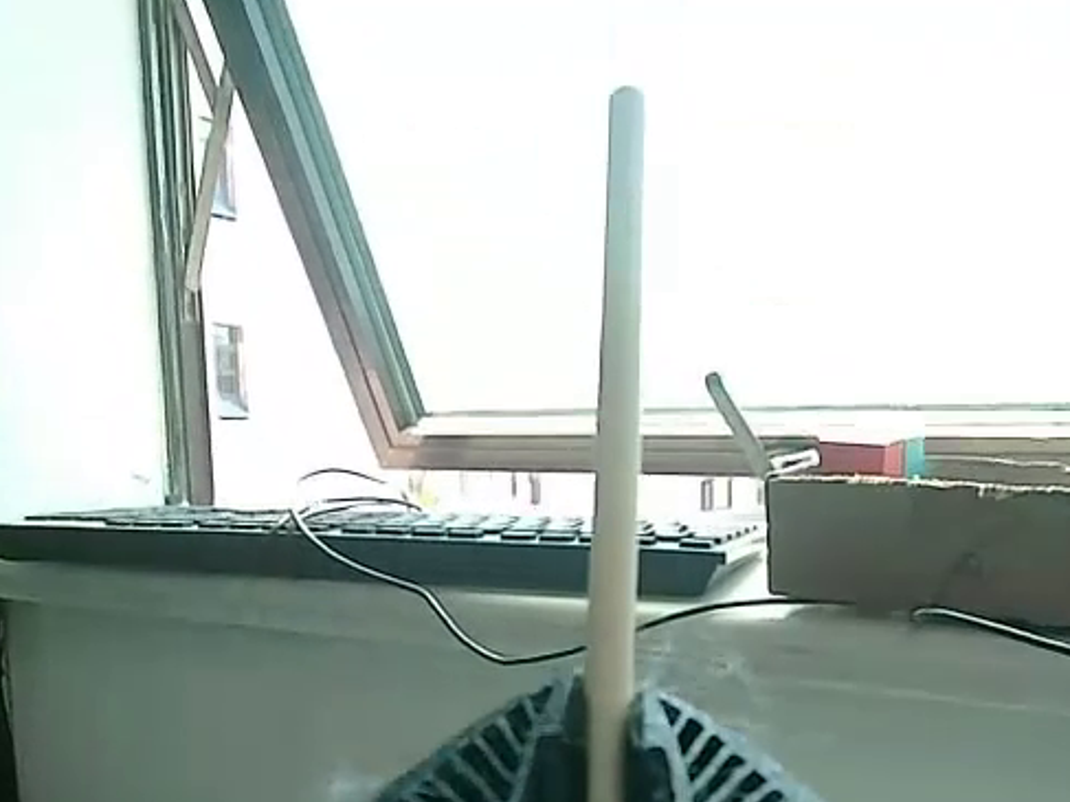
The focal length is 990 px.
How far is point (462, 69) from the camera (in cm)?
77.7
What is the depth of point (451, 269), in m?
0.86
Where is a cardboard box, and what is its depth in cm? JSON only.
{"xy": [1029, 552], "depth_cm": 36.3}
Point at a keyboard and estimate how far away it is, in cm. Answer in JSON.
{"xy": [361, 539], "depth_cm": 48.4}
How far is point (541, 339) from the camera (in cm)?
87.0
